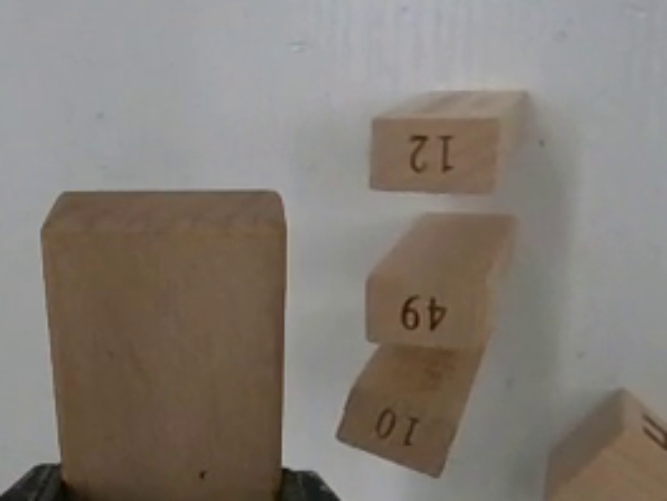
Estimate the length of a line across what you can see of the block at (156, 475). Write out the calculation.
Actual size ≈ 2.9 cm
Opposite edges: (64, 475), (278, 475)
Size in the image = 278 - 64 = 214 px
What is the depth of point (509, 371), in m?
0.276
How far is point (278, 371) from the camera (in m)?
0.127
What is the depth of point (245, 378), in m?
0.127
